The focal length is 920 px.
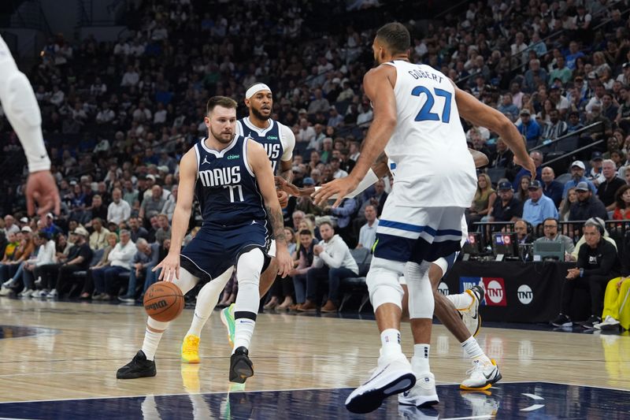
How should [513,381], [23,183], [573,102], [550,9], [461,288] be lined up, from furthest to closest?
[23,183], [550,9], [573,102], [461,288], [513,381]

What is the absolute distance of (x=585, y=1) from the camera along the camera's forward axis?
19.8m

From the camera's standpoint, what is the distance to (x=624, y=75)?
52.0 feet

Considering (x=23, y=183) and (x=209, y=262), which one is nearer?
(x=209, y=262)

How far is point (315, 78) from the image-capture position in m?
25.0

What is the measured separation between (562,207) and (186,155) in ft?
26.2

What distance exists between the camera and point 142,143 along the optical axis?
26094 mm

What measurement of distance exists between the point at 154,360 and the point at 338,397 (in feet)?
6.96

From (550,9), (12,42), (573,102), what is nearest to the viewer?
(573,102)

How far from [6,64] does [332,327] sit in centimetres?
905

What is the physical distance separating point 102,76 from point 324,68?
9.43m

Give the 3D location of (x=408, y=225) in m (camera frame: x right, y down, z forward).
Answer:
(0.51, 0.09, 5.00)

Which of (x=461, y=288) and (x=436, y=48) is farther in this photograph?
(x=436, y=48)

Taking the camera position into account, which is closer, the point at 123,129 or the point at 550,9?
the point at 550,9

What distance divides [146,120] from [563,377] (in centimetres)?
2256

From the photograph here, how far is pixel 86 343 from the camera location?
9.30m

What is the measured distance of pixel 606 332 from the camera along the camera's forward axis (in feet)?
37.6

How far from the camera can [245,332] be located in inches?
253

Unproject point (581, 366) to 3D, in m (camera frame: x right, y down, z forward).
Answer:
(2.19, 1.28, 7.54)

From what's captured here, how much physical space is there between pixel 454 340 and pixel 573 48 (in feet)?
31.8

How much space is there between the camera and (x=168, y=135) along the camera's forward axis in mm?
25922

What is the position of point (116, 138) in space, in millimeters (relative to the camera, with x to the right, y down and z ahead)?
(-5865, -2122, 27234)

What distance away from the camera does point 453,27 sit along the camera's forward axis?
77.0 feet
